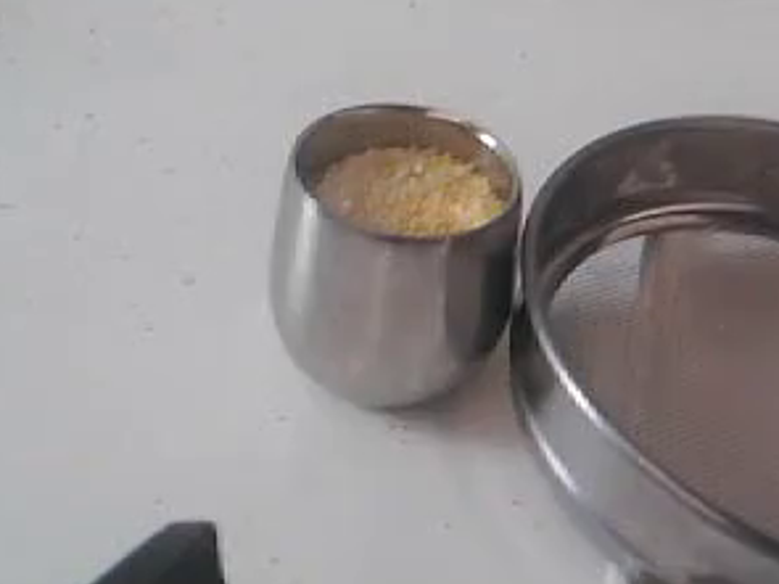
1. If the image were spun a whole turn in its own plane, would the sieve lie to the left or right of the grains?
[A] right
[B] left
A
2. In this frame rotated by 180 degrees, is the cup to the left or right of the sieve?
[A] left
[B] right
B
3. If the photo is trimmed a little at a time from the top, which of the sieve or the cup gets cut off first?
[A] the cup
[B] the sieve
A
4. Using screen coordinates where y increases downward, is the dy needed to move a cursor from the sieve to the cup negative or positive?
[A] negative
[B] positive
A
